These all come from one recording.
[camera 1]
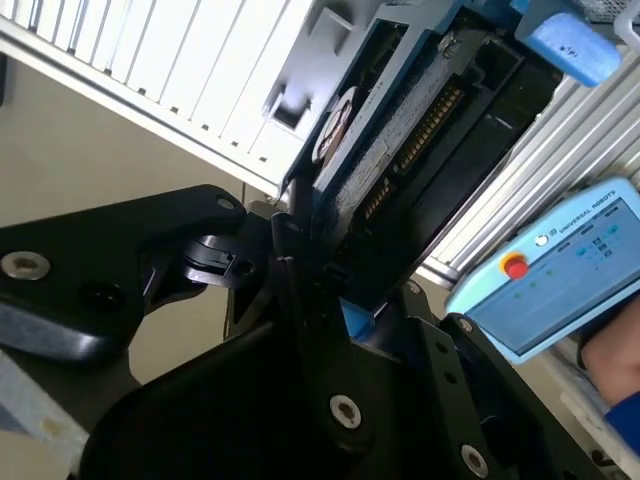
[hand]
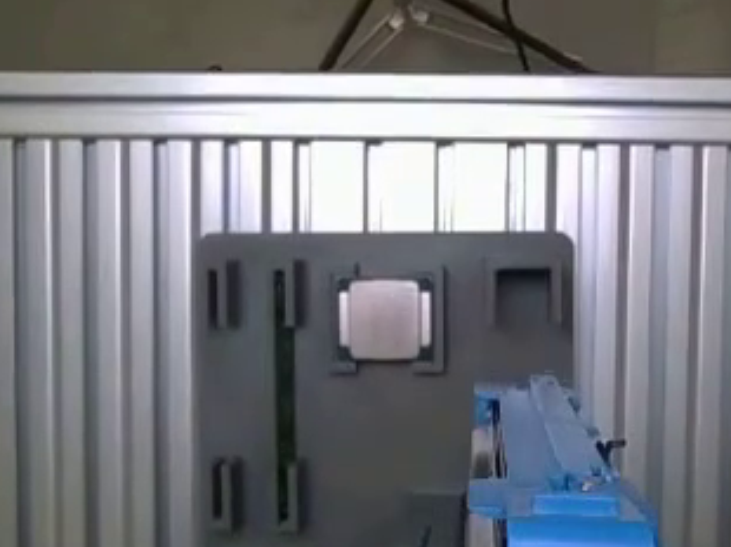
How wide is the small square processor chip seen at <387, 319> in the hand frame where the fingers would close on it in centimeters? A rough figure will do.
5 cm.
